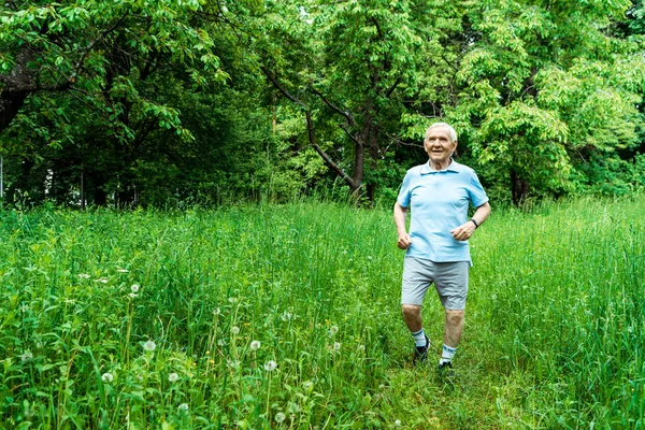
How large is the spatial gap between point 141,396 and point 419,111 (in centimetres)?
1741

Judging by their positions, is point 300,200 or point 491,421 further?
point 300,200

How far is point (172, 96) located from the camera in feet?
42.4

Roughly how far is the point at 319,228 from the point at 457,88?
39.5 ft

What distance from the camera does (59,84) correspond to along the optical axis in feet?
24.7

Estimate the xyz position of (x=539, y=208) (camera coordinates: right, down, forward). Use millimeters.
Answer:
(5285, -170, 11055)

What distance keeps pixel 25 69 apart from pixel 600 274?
8.59 metres

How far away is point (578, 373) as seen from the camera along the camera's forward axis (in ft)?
9.27

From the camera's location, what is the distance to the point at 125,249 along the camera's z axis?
165 inches

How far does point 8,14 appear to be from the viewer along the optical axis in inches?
220

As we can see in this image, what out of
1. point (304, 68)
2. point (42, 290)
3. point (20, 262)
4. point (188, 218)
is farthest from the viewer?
point (304, 68)

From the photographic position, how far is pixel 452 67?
624 inches

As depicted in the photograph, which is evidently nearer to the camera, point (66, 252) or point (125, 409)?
point (125, 409)

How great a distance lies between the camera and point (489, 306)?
4.84 metres

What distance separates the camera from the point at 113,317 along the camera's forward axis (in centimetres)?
258

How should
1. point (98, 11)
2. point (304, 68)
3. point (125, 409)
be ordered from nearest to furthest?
point (125, 409) < point (98, 11) < point (304, 68)

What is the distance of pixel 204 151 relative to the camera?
14.3 m

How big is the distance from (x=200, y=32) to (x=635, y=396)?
285 inches

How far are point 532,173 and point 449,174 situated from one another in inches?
461

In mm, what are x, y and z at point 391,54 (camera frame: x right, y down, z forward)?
(2003, -4642, 13086)

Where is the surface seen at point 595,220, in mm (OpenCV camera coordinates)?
(4055, 88, 6742)

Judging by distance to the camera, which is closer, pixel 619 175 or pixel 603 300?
pixel 603 300

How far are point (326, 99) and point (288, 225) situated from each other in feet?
35.0
